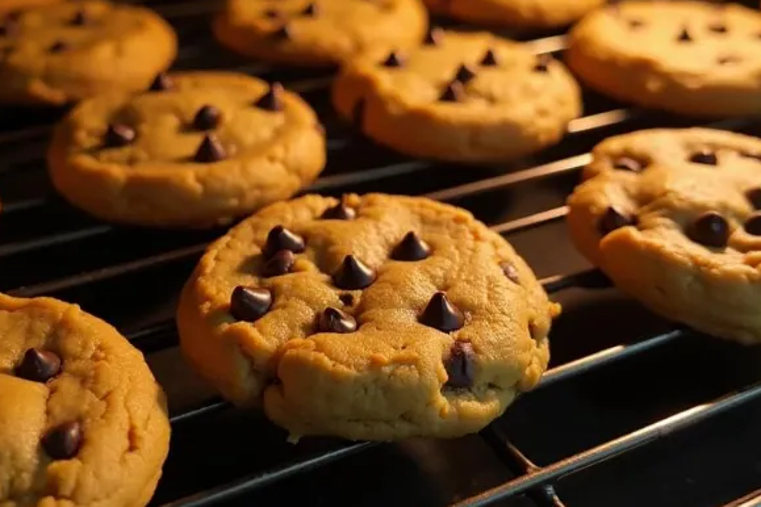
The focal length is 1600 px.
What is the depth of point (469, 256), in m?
0.336
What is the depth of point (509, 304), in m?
0.321
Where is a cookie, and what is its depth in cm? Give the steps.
Pixel: (367, 318)
Edges: (180, 305), (548, 331)
Size in pixels = sqrt((548 - 180)**2 + (331 - 305)**2) = 369 px
Physical size ~ 7.3 cm
Depth = focal length * physical size / size in pixels = 1600 * 7.3 / 369 = 31.7 cm
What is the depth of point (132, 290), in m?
0.373
